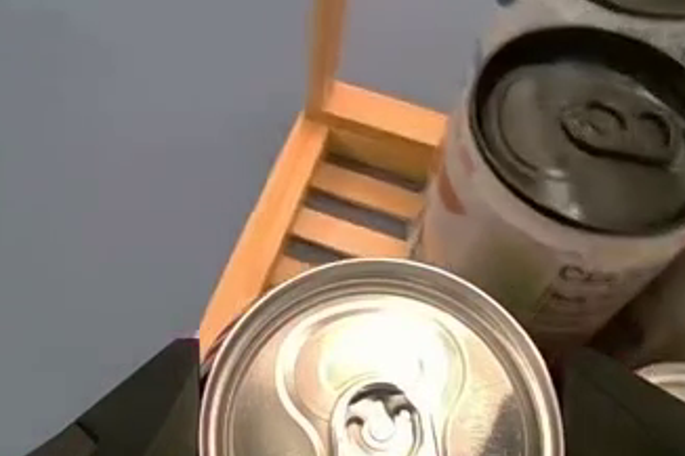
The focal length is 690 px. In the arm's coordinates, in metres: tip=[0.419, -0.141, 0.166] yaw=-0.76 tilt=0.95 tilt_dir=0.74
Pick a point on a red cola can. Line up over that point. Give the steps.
Red cola can: pixel (379, 433)
Where the gripper would land: (370, 374)
Error right in the picture ≈ -0.001 m
Error up in the picture ≈ -0.012 m
Picture right, in the arm's axes = (cos(yaw), sin(yaw)) = (cos(-0.76), sin(-0.76)) = (0.725, -0.689)
Picture up, in the arm's axes = (-sin(yaw), cos(yaw)) = (0.689, 0.725)
Move = error right * picture right + error up * picture up = -0.001 * (0.725, -0.689) + (-0.012) * (0.689, 0.725) = (-0.009, -0.008) m
New position = tip + move = (0.419, -0.141) + (-0.009, -0.008) = (0.410, -0.149) m
Distance to move = sqrt((-0.009)^2 + (-0.008)^2) = 0.012 m
Lined up to begin with (within 0.02 m)? 0.012 < 0.02, so yes
